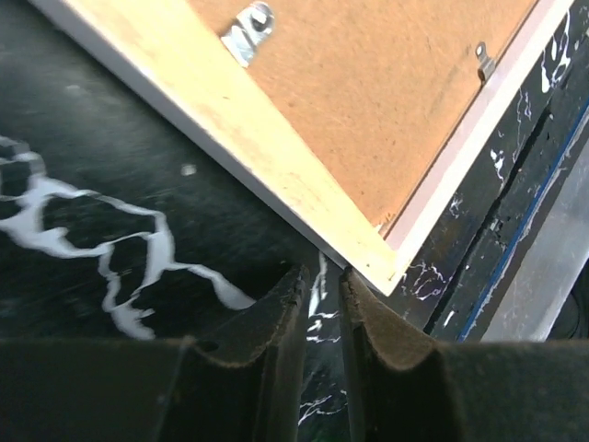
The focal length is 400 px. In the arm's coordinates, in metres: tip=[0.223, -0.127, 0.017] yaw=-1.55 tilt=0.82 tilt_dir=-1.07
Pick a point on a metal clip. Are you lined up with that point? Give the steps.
Metal clip: pixel (251, 28)
Spot straight below the gripper: (309, 264)
Error right in the image ≈ -0.019 m
Error up in the image ≈ 0.083 m
Image right, in the arm's axes = (cos(yaw), sin(yaw)) = (cos(-1.55), sin(-1.55)) = (0.021, -1.000)
Image up, in the arm's axes = (-sin(yaw), cos(yaw)) = (1.000, 0.021)
Move = error right * image right + error up * image up = -0.019 * (0.021, -1.000) + 0.083 * (1.000, 0.021) = (0.083, 0.021) m
Goal = tip + move = (0.223, -0.127) + (0.083, 0.021) = (0.306, -0.106) m
Distance to move = sqrt(0.083^2 + 0.021^2) = 0.086 m
Lined up (within 0.02 m)? 0.086 >= 0.02, so no
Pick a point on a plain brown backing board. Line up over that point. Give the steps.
Plain brown backing board: pixel (362, 68)
Spot straight below the gripper: (309, 264)
Error right in the image ≈ 0.023 m
Error up in the image ≈ 0.069 m
Image right, in the arm's axes = (cos(yaw), sin(yaw)) = (cos(-1.55), sin(-1.55)) = (0.021, -1.000)
Image up, in the arm's axes = (-sin(yaw), cos(yaw)) = (1.000, 0.021)
Move = error right * image right + error up * image up = 0.023 * (0.021, -1.000) + 0.069 * (1.000, 0.021) = (0.069, -0.022) m
Goal = tip + move = (0.223, -0.127) + (0.069, -0.022) = (0.292, -0.149) m
Distance to move = sqrt(0.069^2 + (-0.022)^2) = 0.072 m
Lined up already (within 0.02 m)? 0.072 >= 0.02, so no
